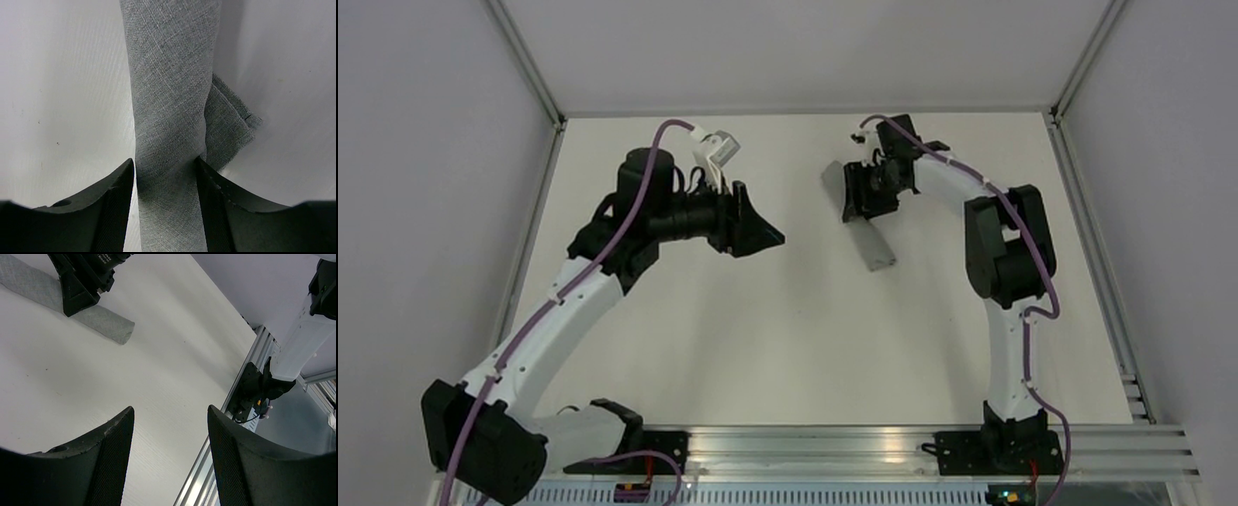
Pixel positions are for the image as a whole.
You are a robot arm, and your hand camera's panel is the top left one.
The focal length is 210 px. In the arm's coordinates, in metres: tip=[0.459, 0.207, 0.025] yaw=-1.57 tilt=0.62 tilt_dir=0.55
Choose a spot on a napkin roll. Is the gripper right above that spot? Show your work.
Napkin roll: at (168, 99)
Where the gripper would land: (164, 155)
Gap right in the image ≈ 0.010 m
Gap up in the image ≈ 0.045 m
Image right, in the arm's axes = (cos(yaw), sin(yaw)) = (cos(-1.57), sin(-1.57)) = (0.001, -1.000)
Image up, in the arm's axes = (-sin(yaw), cos(yaw)) = (1.000, 0.001)
Move = gap right × image right + gap up × image up = 0.010 × (0.001, -1.000) + 0.045 × (1.000, 0.001) = (0.045, -0.010) m
Goal = tip + move = (0.459, 0.207) + (0.045, -0.010) = (0.504, 0.197) m
Distance to move = √(0.045² + (-0.010)²) = 0.046 m
Lined up (within 0.02 m)? 0.046 ≥ 0.02, so no
